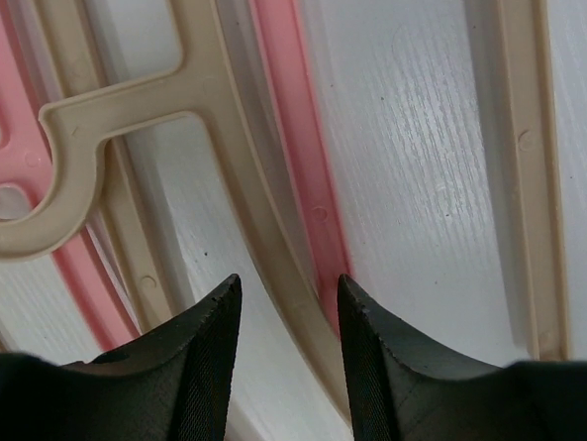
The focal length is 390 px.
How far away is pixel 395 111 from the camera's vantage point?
5.45 inches

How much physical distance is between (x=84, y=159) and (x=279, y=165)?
0.228 feet

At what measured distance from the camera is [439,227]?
0.15 meters

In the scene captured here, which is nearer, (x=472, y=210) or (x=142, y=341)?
(x=142, y=341)

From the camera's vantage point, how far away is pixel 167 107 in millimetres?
139

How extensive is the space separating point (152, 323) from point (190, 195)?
5.8 centimetres

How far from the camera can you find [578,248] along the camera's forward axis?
0.14 meters

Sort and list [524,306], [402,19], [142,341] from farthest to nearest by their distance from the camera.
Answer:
[524,306], [402,19], [142,341]

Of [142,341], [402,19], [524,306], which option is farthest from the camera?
[524,306]

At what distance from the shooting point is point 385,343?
8.4cm

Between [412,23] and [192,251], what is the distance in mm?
117

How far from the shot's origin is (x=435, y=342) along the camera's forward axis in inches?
3.39

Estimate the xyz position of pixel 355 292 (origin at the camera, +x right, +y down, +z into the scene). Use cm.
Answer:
(2.0, 2.3, 12.2)

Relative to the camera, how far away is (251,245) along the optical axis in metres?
0.15

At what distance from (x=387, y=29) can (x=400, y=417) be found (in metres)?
0.12

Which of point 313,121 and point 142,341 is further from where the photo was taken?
point 313,121

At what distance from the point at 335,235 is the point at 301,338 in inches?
1.81

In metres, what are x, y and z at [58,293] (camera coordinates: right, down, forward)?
(-0.103, 0.032, 0.169)

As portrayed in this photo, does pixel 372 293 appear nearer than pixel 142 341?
No

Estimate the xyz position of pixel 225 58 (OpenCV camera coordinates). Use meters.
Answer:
(-0.023, -0.055, 0.133)

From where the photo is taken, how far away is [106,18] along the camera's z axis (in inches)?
5.43

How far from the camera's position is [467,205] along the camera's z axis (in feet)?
0.47

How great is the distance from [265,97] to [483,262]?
10.4 centimetres
